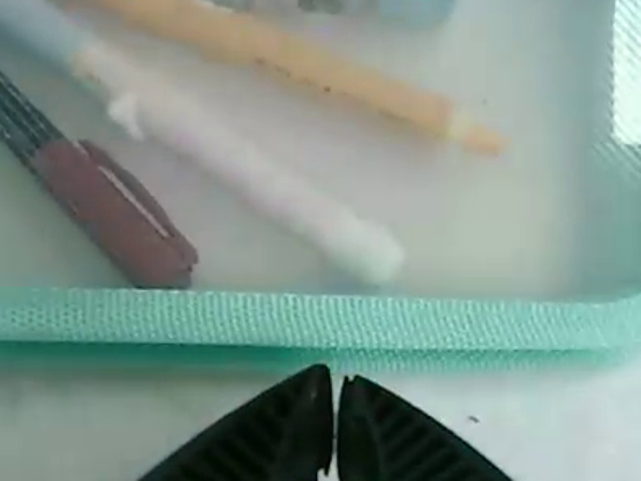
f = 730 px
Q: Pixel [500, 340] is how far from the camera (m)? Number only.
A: 0.158
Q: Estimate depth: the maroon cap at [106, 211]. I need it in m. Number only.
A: 0.163
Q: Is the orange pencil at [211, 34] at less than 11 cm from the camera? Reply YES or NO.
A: NO
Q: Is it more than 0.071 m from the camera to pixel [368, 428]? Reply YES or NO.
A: YES
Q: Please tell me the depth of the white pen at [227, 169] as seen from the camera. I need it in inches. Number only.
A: 6.7
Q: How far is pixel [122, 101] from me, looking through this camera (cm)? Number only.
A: 17.3
